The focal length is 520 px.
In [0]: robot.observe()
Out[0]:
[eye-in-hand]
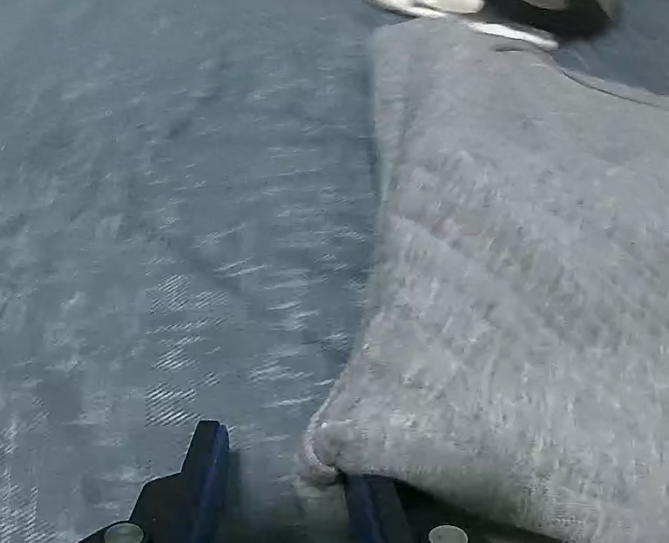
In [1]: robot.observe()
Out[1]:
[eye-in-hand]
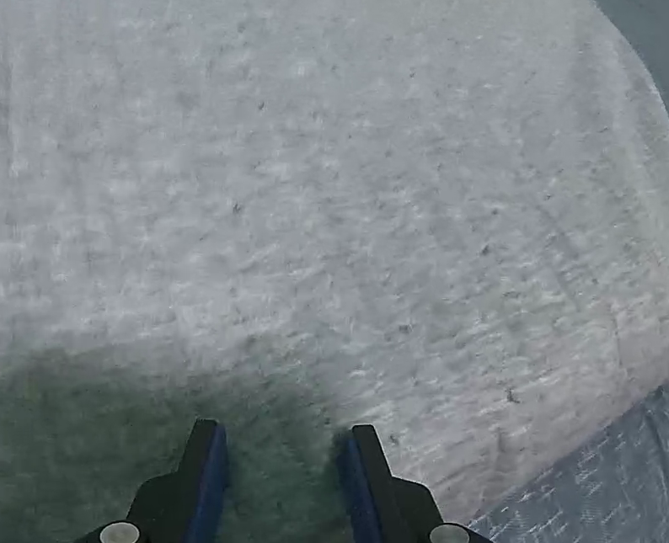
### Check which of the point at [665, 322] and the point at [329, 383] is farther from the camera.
point at [665, 322]

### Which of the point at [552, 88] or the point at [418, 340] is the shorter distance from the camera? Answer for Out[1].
point at [418, 340]

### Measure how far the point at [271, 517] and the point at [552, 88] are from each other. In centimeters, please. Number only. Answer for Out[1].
26.4

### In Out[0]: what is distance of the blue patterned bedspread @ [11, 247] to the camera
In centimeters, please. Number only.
16.9

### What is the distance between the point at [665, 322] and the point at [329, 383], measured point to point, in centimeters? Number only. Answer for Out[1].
18.1

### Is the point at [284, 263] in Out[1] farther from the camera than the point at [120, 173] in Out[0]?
no

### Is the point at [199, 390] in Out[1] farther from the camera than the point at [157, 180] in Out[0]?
no

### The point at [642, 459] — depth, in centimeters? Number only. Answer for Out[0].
13.6

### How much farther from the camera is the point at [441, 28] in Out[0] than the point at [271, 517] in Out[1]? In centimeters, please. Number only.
12.8

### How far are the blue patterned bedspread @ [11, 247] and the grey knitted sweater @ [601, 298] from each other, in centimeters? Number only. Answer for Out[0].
21.6

